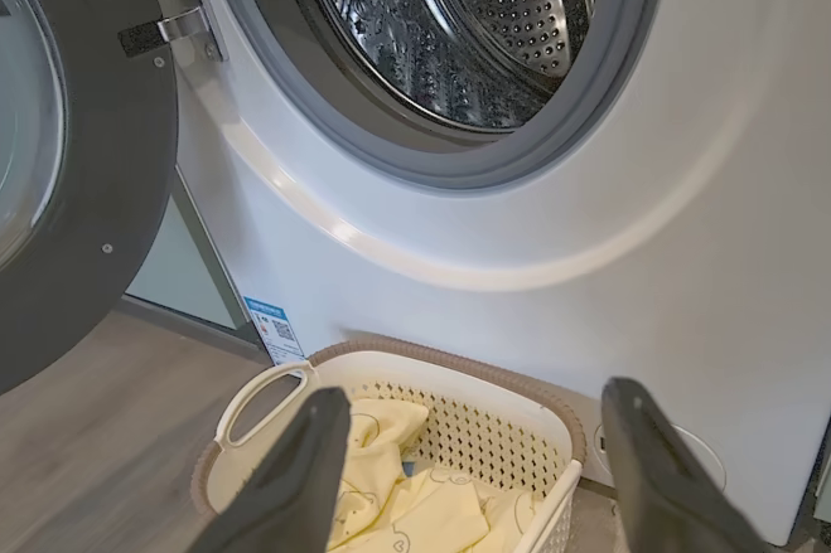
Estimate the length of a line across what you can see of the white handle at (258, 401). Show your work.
Real size ≈ 10.3 cm
Edge pixels: (215, 437), (306, 363)
Apparent size = √((306 − 215)² + (437 − 363)²) = 117 px
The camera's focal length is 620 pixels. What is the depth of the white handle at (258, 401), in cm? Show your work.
Depth = focal length × real size ÷ apparent size = 620 × 10.3 ÷ 117 = 54.6 cm
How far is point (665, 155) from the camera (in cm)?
35.7
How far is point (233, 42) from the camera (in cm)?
48.1
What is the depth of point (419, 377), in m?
0.59
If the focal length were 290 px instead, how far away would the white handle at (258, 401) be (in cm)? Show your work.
Depth = focal length × real size ÷ apparent size = 290 × 10.3 ÷ 117 = 25.5 cm
